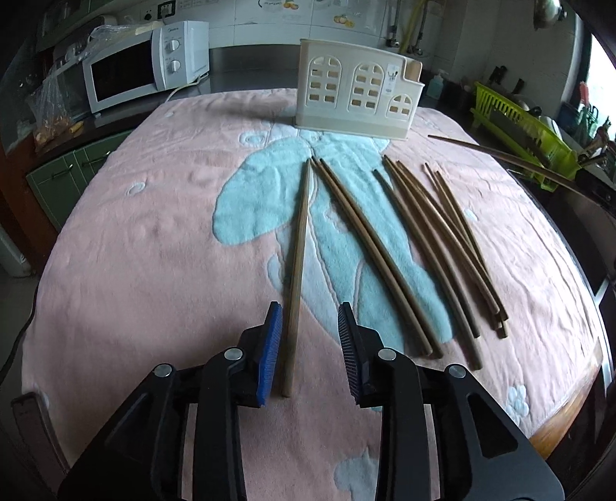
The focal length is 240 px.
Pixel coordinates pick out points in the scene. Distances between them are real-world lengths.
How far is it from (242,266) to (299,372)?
87 mm

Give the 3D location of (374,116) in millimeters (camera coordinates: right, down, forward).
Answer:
(97, -202, 314)

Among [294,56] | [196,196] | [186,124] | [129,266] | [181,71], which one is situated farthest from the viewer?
[294,56]

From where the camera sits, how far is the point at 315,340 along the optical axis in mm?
144

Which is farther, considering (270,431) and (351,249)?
(351,249)

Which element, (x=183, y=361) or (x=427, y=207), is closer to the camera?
(x=183, y=361)

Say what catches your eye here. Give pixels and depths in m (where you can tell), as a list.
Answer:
- cream utensil holder [355,90]: 0.280 m
- white microwave [146,64]

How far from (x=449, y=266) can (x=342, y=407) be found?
14.8cm

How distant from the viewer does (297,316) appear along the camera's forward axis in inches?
6.02

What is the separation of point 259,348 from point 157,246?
147 millimetres

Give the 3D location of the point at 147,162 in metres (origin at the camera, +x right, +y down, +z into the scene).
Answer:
(-0.219, -0.117, 0.249)

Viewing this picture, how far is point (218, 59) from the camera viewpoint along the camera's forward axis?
736mm

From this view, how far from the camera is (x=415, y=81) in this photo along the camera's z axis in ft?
0.88

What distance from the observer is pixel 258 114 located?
36.0 cm

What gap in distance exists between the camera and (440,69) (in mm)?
797

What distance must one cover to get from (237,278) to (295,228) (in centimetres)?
6.6

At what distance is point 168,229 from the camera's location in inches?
7.25

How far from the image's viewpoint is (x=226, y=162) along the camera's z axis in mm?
253
